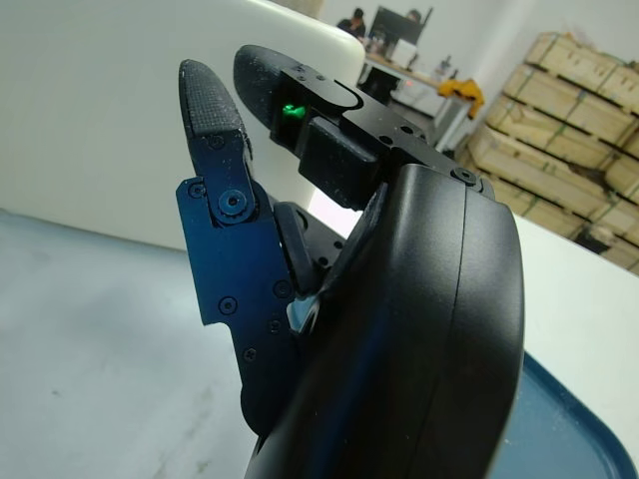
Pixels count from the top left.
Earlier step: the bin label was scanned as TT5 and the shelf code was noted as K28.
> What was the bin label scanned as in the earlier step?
The bin label was scanned as TT5.
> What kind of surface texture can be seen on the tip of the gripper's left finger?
It has a fine, bumpy grid-like texture.
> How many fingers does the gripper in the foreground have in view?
The gripper has two fingers in view.
> If I'm looking through this camera, how far away is pixel (262, 318), in m? Leave out the unit.
0.076
> From this vantage point, how far off is pixel (63, 94), in m? Leave out the unit.
0.161
> What's the range from the camera to pixel (159, 449), in m? Leave out the unit.
0.143
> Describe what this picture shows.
A black robotic gripper is seen up close in a bright room, with pale surfaces and part of a blue tray nearby, and stacked wooden crates and a desk in the background.
> Camera-to-white wall at (90, 109) range, in m? Leave out the unit.
0.167
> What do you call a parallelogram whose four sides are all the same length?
It is called a rhombus.
